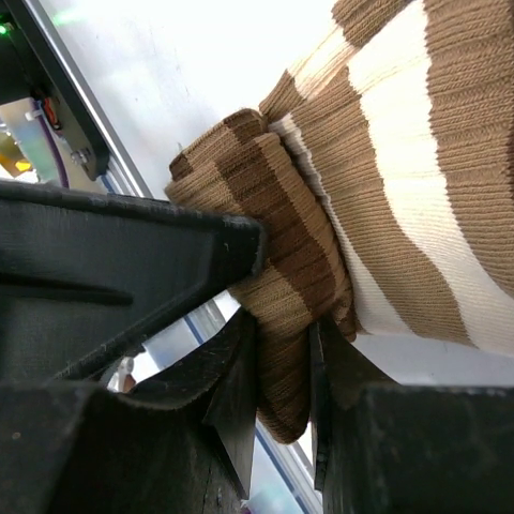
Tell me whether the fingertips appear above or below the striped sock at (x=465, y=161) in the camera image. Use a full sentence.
The fingertips appear below the striped sock at (x=465, y=161) in the camera image.
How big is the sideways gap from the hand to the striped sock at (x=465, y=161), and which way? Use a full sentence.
The side-to-side move that centers the gripper on the striped sock at (x=465, y=161) is 4 cm right.
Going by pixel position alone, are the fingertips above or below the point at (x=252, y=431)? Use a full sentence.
The fingertips appear above the point at (x=252, y=431) in the image.
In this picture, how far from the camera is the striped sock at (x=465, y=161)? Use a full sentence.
The striped sock at (x=465, y=161) lies at roughly 8 cm from the camera.
